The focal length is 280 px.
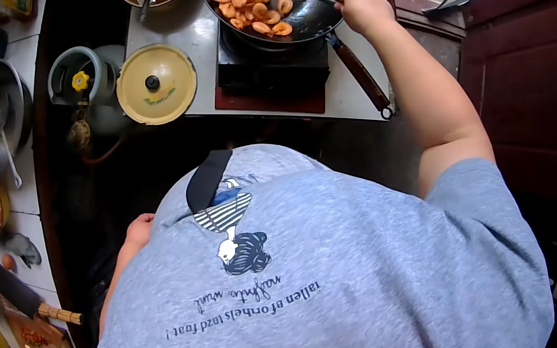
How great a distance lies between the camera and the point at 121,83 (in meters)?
0.680

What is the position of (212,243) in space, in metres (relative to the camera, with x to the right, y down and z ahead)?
(-0.055, 0.060, 0.230)

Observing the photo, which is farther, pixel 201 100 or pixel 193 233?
pixel 201 100

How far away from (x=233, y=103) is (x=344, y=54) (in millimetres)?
333

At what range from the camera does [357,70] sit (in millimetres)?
531

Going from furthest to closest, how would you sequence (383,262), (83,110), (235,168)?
(83,110) → (235,168) → (383,262)

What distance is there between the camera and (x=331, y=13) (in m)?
0.565

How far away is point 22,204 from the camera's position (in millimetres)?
526

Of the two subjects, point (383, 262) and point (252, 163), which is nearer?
point (383, 262)

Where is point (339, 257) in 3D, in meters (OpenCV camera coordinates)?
(0.045, 0.060, 0.190)

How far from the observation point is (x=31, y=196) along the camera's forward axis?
0.528m

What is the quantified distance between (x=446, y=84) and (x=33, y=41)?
2.975 feet

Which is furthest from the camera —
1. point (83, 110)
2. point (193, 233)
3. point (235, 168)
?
point (83, 110)

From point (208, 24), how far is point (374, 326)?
0.798 metres

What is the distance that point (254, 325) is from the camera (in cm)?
16.3

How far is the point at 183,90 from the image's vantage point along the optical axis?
0.712 meters

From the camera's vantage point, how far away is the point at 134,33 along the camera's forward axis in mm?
663

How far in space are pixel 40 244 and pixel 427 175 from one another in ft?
2.955

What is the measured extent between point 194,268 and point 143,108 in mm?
639

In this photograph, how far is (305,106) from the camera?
2.490 feet

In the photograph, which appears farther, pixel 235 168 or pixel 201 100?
pixel 201 100

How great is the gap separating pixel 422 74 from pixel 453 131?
8.4cm

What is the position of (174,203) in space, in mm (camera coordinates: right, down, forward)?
(-133, 40, 342)
